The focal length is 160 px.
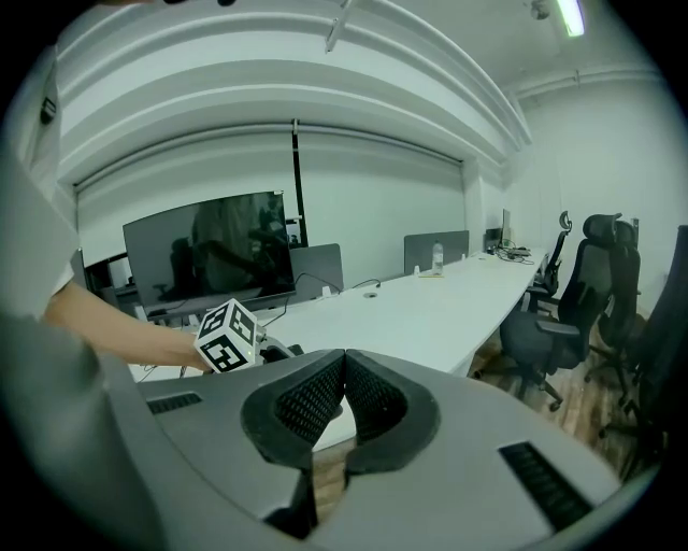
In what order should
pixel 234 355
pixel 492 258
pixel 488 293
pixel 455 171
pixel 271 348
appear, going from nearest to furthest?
pixel 234 355 → pixel 271 348 → pixel 488 293 → pixel 492 258 → pixel 455 171

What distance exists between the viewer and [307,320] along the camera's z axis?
0.589m

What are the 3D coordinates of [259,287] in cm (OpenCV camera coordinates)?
(-29.5, 5.7, 52.4)

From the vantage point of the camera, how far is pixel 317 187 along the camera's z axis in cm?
93.6

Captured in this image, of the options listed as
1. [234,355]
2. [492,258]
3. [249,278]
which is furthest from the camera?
[492,258]

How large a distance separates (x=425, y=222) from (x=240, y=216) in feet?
4.483

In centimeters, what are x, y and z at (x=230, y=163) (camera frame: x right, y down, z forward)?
(-65.8, -62.4, 71.9)

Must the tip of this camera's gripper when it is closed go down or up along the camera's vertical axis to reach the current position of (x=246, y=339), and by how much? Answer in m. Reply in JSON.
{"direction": "down", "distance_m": 0.043}

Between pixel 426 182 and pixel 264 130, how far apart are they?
1310 millimetres

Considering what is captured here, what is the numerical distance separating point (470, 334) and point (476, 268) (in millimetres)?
836

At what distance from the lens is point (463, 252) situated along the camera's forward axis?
3.902 ft

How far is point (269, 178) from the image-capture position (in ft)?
2.703

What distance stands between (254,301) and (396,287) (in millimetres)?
657

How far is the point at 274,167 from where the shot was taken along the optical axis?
32.38 inches

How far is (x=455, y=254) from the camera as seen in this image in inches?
44.74

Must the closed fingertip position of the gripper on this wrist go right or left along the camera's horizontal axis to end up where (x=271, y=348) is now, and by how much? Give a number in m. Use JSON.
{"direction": "left", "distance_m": 0.131}

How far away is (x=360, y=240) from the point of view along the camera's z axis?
1.101m

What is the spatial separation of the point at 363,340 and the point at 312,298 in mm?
376

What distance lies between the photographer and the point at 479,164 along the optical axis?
1271 mm

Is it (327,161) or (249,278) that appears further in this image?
(327,161)

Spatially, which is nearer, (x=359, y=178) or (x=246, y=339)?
(x=246, y=339)

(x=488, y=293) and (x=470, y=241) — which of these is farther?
(x=470, y=241)

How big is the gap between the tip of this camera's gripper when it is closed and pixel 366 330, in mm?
419

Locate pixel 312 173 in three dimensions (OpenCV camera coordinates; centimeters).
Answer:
(-20.1, -60.4, 90.9)

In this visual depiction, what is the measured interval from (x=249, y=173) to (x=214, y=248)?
1.984ft

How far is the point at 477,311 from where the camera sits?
49.3 centimetres

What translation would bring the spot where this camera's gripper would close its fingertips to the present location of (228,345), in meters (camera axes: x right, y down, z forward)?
(-0.142, 0.043, 0.065)
